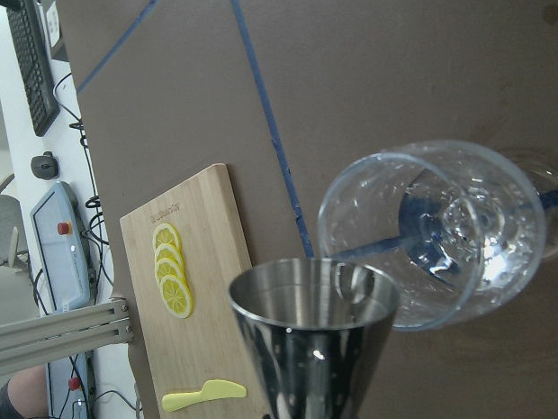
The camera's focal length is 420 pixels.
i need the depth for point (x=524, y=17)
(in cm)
28.7cm
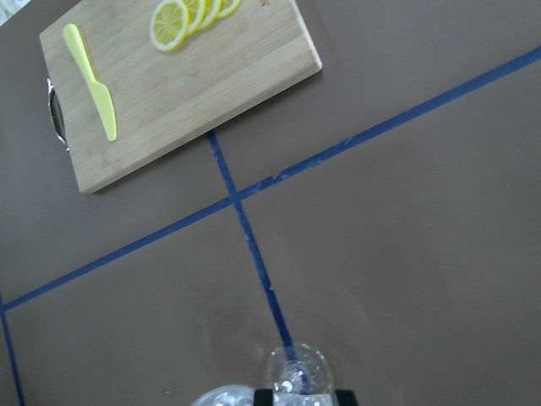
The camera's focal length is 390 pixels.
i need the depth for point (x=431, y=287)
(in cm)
34.8cm
